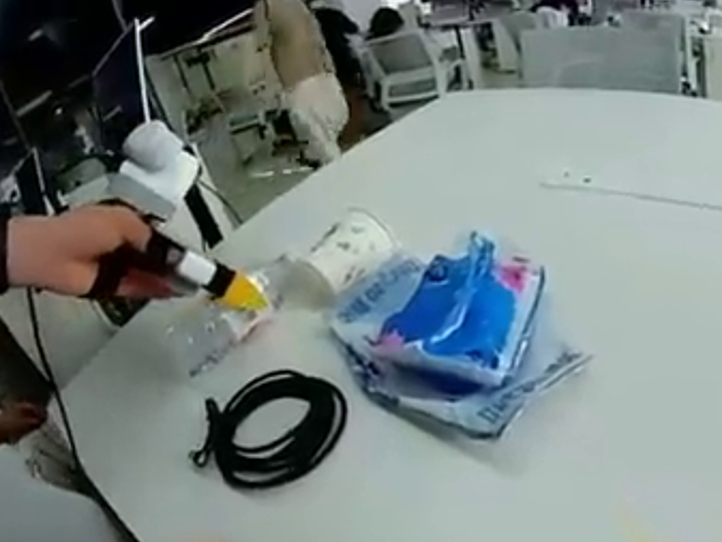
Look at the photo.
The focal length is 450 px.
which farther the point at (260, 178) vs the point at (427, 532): the point at (260, 178)
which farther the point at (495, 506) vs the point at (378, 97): the point at (378, 97)
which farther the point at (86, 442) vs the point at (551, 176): the point at (551, 176)
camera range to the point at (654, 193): 0.456 m
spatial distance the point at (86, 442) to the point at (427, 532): 0.381 m
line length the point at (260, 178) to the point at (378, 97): 1.267 m
